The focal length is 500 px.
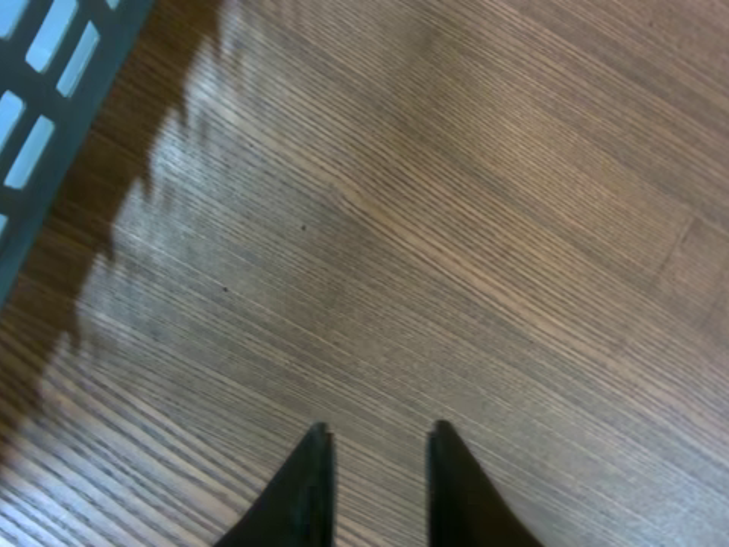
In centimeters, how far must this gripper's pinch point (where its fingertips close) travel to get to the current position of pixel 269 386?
14.1

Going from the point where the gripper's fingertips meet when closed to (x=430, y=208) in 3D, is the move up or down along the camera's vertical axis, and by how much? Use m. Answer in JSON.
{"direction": "up", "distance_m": 0.065}

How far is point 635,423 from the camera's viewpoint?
0.242 metres

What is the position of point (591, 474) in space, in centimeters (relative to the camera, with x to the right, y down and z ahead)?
(11.3, 10.0, 23.8)

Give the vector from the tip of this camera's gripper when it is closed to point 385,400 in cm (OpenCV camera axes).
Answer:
(0.7, 2.5, 13.6)

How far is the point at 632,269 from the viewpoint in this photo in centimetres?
24.7

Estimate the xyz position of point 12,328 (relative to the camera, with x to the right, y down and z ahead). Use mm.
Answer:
(-153, 24, 218)

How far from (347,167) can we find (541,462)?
0.171 m

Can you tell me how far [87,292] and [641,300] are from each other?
0.266 meters

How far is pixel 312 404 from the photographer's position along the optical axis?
0.228 meters

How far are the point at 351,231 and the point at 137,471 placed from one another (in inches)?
5.65

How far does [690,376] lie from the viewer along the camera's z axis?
0.808 feet

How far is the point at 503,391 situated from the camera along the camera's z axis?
23.7cm

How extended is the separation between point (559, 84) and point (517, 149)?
4.2 centimetres

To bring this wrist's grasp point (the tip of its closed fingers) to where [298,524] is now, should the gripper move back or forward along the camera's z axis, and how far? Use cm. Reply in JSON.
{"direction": "back", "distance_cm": 3.4}

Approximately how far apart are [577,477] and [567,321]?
77mm

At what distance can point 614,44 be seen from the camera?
253mm

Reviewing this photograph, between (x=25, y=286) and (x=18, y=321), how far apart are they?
0.015 m

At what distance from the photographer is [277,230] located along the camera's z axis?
23.1 cm

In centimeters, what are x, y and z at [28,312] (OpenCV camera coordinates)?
(-14.7, 1.7, 21.9)

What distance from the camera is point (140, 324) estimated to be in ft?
0.733

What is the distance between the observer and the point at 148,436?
221 millimetres
